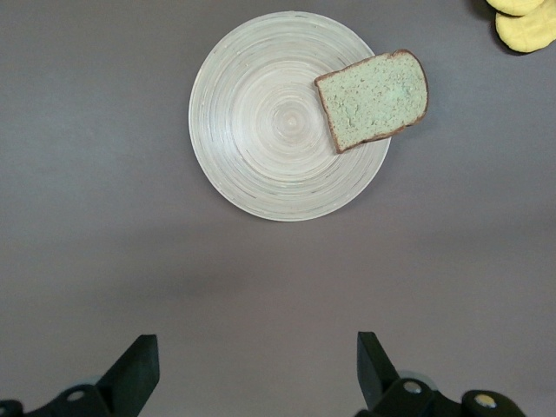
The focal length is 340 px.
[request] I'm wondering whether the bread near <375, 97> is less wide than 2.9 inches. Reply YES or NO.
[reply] NO
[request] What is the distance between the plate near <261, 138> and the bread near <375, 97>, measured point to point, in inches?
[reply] 7.0 inches
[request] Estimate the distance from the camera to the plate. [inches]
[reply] 20.8 inches
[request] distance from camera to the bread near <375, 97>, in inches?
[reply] 18.8 inches
